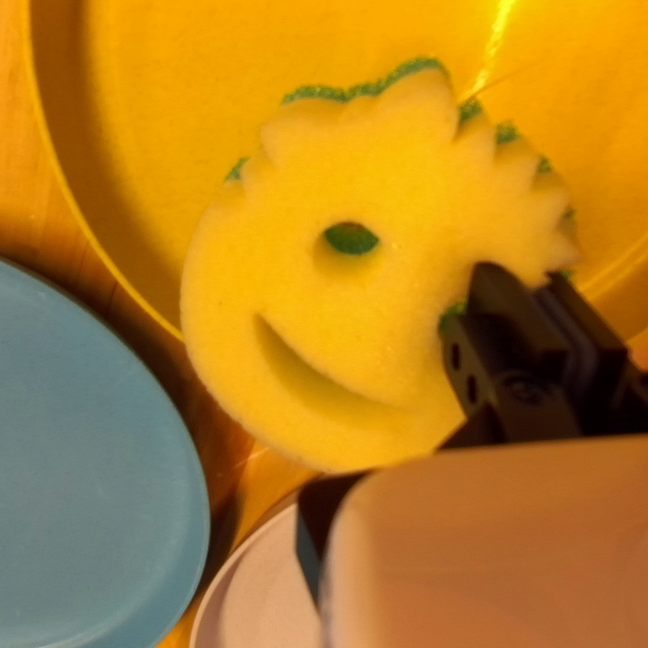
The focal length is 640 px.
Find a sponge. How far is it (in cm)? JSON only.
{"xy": [369, 287], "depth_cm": 14.8}
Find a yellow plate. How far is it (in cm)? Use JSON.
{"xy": [645, 108], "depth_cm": 21.7}
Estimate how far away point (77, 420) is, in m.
0.271
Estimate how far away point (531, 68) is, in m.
0.212
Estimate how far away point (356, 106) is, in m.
0.132
